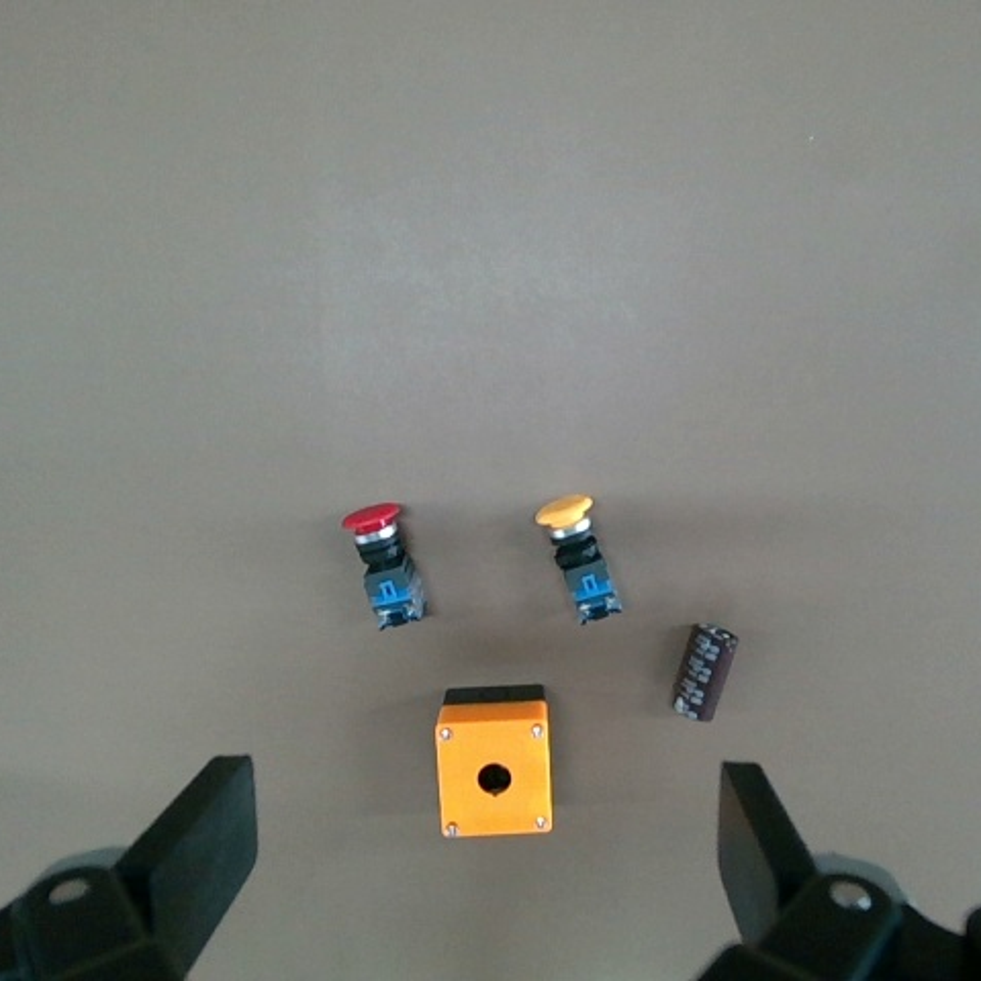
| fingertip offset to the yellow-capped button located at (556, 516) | right by 1 inch; up by 0 inches; forward by 14 inches |
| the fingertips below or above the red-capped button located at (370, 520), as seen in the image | below |
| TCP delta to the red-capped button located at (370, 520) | left by 4 inches; up by 0 inches; forward by 14 inches |
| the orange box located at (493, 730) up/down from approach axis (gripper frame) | down by 5 inches |
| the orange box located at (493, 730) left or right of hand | left |
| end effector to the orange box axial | 13 inches |
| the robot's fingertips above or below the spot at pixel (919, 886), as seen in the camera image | above |
